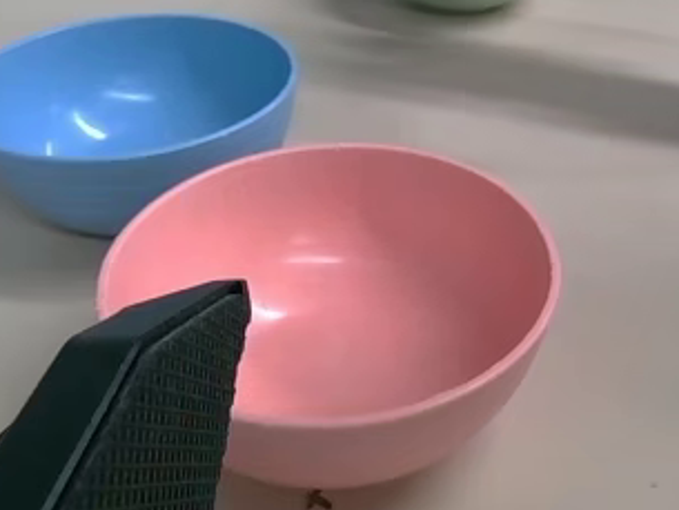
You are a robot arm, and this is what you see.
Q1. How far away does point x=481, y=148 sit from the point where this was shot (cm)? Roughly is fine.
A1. Around 42 centimetres.

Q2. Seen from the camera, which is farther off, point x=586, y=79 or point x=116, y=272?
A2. Point x=586, y=79.

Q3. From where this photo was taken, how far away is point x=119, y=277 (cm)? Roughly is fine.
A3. Around 26 centimetres.

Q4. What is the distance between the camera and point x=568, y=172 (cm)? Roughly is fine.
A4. Around 40 centimetres.

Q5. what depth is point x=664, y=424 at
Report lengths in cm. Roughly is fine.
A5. Around 28 centimetres.

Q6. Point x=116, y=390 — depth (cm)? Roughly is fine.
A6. Around 7 centimetres.

